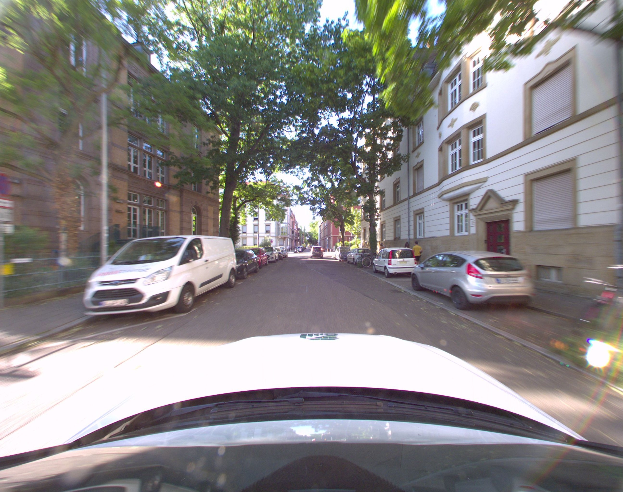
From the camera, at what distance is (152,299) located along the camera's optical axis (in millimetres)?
4891

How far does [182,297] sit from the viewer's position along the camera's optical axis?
5.50 metres

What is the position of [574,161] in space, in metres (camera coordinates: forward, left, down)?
(6.63, -7.35, -2.34)

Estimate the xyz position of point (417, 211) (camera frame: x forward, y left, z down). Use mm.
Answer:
(16223, -7060, -2310)

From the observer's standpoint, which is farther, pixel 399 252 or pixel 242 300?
pixel 399 252

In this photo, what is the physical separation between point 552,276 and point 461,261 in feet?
12.6

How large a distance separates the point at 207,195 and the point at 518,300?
89.6 feet

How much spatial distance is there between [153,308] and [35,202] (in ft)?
41.4

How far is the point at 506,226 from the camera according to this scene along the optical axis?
9253mm

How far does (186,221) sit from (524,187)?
24.1 meters

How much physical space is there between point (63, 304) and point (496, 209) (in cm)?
1432

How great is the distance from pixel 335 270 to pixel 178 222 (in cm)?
1604

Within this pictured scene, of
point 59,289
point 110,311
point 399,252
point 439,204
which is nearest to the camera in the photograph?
point 110,311

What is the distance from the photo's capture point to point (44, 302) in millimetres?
6217

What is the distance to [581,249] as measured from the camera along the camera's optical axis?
642cm

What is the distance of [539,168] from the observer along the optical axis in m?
7.60

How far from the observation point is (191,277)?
5.93 meters

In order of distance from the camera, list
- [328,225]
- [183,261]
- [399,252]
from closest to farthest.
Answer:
[183,261]
[399,252]
[328,225]

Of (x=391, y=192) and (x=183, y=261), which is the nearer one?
(x=183, y=261)

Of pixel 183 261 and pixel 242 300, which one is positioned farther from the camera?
pixel 242 300

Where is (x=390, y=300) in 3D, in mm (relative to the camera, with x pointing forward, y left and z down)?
(6749, -2168, 1586)

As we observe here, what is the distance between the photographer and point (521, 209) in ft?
27.2

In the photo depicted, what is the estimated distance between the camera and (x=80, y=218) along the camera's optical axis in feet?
30.6
